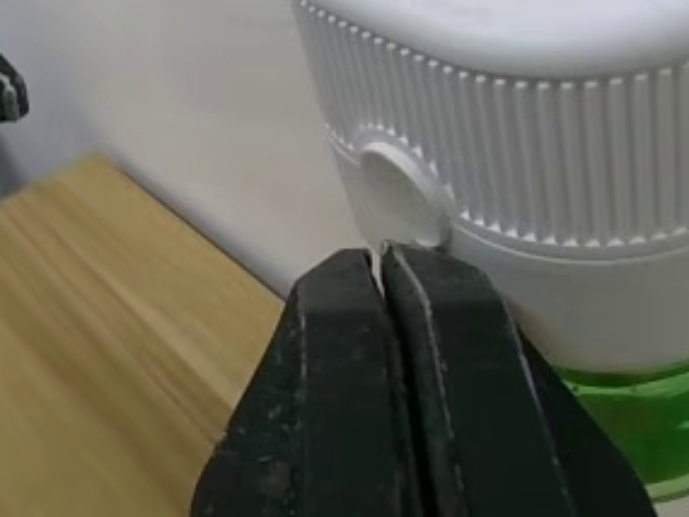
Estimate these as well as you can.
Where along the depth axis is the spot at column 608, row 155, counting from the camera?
7.9 cm.
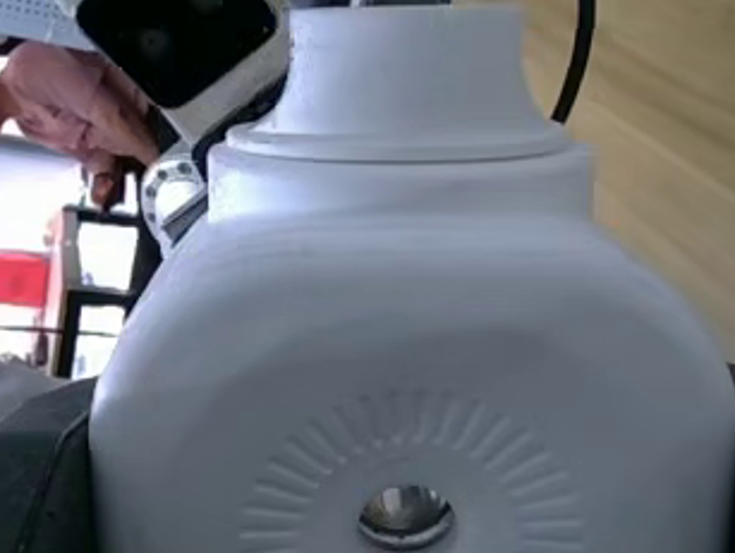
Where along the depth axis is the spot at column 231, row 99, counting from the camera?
24.7 cm.
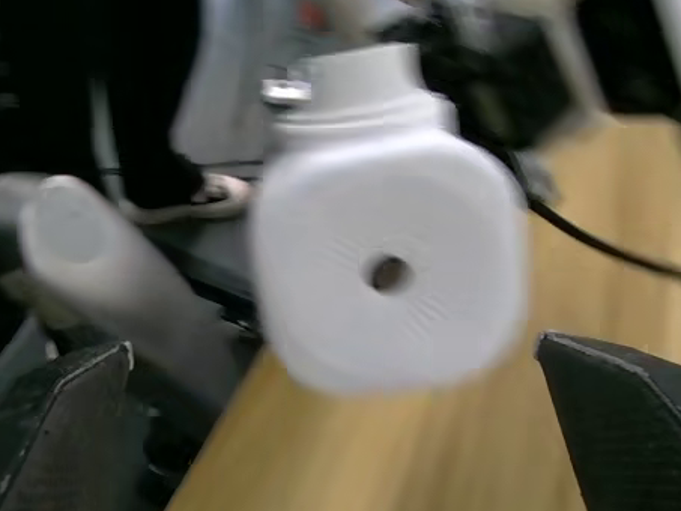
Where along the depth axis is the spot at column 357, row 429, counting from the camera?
31.2 cm.
